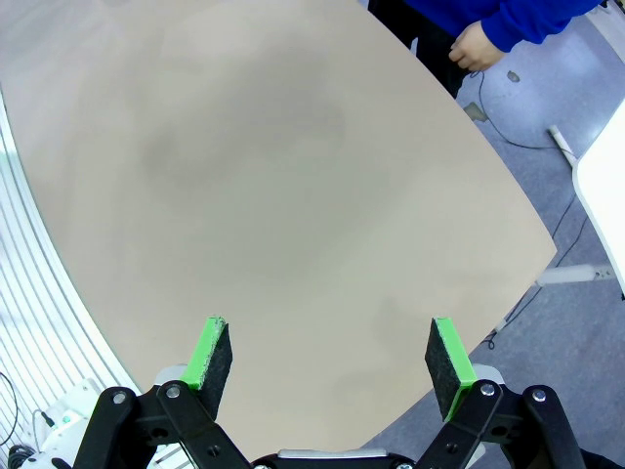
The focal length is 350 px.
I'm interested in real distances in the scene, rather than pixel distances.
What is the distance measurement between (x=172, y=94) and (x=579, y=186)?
71.5cm

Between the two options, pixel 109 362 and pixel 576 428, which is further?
pixel 576 428

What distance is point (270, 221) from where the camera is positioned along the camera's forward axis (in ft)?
1.43

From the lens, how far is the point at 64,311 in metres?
0.53

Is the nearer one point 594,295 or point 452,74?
point 452,74

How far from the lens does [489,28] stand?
20.05 inches

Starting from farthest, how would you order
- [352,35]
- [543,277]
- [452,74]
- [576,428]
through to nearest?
[576,428]
[543,277]
[452,74]
[352,35]

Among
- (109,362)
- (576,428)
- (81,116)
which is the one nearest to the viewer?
(81,116)

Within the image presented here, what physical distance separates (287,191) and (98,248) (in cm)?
26.4

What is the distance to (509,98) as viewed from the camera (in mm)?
1589

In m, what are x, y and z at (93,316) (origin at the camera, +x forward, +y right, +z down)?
(0.395, -0.287, 0.096)

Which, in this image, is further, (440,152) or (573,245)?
(573,245)

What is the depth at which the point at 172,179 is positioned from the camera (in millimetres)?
430

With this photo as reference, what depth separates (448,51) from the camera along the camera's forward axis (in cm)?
69.2

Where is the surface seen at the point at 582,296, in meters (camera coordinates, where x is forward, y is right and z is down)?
(1.487, 1.456, 0.287)

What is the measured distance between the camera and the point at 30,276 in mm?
525

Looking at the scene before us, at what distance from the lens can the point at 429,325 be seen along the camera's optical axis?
0.44 m

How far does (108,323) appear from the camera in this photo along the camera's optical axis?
15.61 inches

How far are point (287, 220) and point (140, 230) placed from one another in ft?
0.63

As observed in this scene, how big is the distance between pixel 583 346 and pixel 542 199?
2.759 feet

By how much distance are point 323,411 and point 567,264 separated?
1715 mm

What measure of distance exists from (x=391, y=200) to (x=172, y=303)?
309 mm

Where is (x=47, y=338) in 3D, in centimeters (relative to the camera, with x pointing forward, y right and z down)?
(51.4, -49.7, 17.9)
